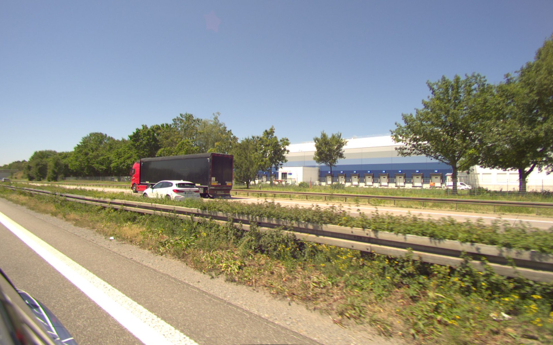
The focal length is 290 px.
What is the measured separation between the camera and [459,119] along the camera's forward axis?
103 ft

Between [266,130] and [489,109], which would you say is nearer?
[489,109]

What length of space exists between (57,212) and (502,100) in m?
37.5

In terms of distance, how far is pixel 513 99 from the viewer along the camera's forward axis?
2574 cm

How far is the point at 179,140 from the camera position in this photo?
69.4m

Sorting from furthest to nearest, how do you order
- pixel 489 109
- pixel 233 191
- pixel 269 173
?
pixel 269 173, pixel 489 109, pixel 233 191

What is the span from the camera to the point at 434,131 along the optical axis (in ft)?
98.8

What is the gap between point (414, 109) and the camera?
1405 inches

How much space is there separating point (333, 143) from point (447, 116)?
15.4 m

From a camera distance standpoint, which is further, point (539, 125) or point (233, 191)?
point (539, 125)

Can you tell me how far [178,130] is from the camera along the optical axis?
71525mm

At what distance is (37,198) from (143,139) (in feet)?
200

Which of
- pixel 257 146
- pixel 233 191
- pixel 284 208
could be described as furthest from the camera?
pixel 257 146

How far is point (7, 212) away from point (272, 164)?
39.8 meters

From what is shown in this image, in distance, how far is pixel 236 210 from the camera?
49.2ft

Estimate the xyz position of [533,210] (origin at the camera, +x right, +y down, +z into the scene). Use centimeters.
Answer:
(1669, 241, 1834)

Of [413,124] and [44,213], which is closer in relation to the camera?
[44,213]

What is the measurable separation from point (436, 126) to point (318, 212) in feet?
79.2

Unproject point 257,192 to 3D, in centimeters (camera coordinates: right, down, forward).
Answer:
(-29, 40, 559)

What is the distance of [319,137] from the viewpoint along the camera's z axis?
43778mm

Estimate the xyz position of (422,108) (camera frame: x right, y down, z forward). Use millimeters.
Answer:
(18177, -7412, 34760)

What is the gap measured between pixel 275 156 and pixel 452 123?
2704 cm

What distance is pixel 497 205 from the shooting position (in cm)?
2029
